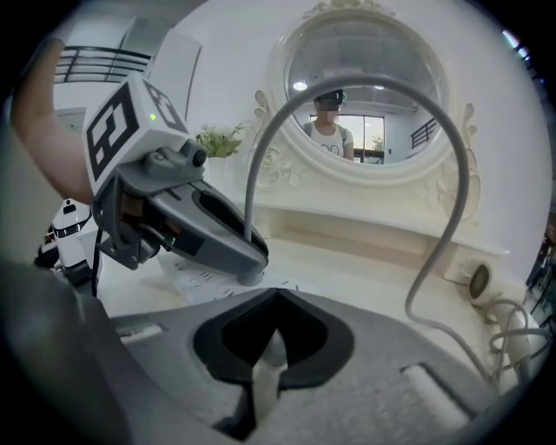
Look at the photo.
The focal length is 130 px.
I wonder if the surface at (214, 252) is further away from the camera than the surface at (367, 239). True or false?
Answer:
false
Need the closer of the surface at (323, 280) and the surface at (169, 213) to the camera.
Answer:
the surface at (169, 213)
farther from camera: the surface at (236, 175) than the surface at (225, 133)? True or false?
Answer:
true
